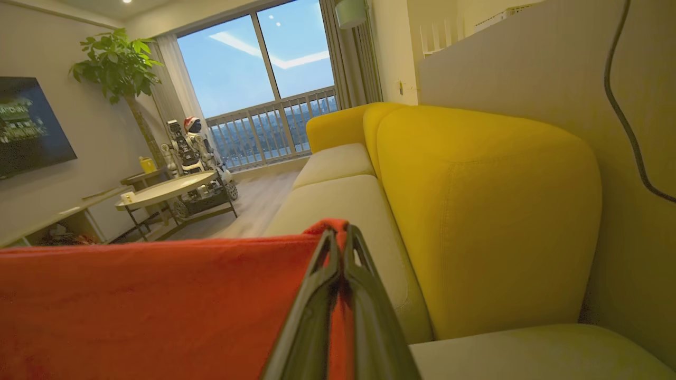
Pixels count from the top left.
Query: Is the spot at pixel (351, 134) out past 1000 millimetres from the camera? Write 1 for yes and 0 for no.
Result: 1
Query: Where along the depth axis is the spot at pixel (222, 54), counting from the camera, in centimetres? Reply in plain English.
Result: In camera coordinates, the spot at pixel (222, 54) has a depth of 328.6 centimetres.
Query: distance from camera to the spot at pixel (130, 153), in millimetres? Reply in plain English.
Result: Looking through the camera, the spot at pixel (130, 153) is about 2852 millimetres away.
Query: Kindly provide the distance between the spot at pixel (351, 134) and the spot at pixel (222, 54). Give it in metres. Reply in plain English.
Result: Going straight from the spot at pixel (351, 134) to the spot at pixel (222, 54) covers 2.168 metres.
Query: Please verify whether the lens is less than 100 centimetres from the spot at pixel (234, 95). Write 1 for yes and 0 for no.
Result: 0
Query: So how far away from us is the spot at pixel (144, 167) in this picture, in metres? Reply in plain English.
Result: Along the camera's viewing axis, the spot at pixel (144, 167) is 2.669 metres out.
